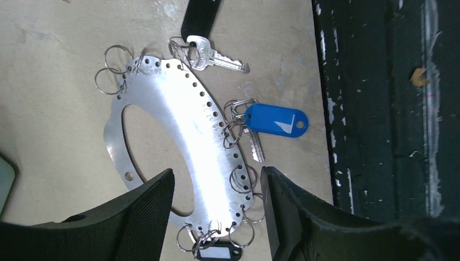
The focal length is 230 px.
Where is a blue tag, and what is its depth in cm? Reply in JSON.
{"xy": [275, 120], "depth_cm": 17.9}
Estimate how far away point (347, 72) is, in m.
0.16
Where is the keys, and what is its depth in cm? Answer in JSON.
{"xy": [217, 59], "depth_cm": 18.1}
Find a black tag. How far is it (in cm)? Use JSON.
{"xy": [202, 16], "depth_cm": 17.4}
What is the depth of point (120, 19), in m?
0.19
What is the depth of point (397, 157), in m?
0.17
